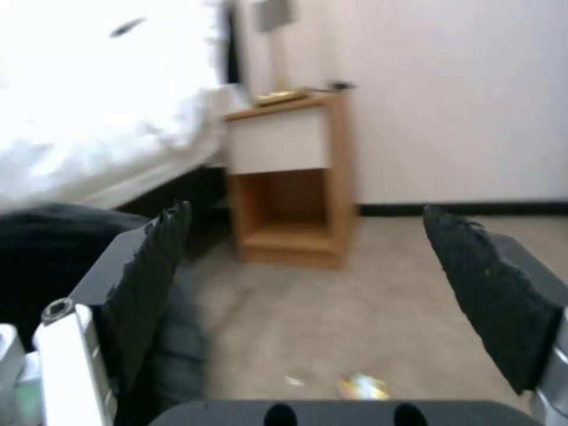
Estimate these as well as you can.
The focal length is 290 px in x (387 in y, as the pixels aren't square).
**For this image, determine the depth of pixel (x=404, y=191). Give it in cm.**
120.1 centimeters.

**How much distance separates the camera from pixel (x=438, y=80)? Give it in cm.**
106.0 centimeters.

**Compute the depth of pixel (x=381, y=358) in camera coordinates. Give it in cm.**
67.0 centimeters.

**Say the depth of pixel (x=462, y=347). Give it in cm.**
65.3 centimeters.

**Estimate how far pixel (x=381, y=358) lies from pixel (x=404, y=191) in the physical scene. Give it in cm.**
68.2 centimeters.

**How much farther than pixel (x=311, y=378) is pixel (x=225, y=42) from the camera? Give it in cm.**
62.7 centimeters.

